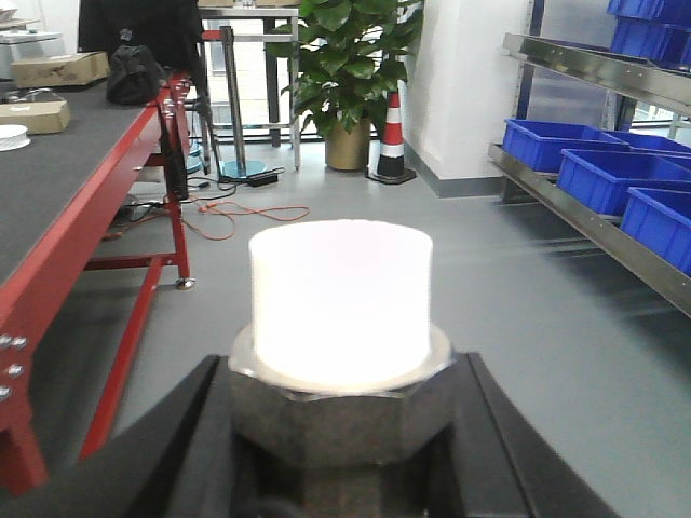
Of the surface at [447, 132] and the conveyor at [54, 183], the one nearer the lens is the conveyor at [54, 183].
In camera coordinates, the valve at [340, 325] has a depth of 9 centimetres.
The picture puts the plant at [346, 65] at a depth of 284 centimetres.
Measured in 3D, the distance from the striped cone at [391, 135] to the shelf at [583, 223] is 128 centimetres.
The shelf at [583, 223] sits 202 centimetres from the camera.
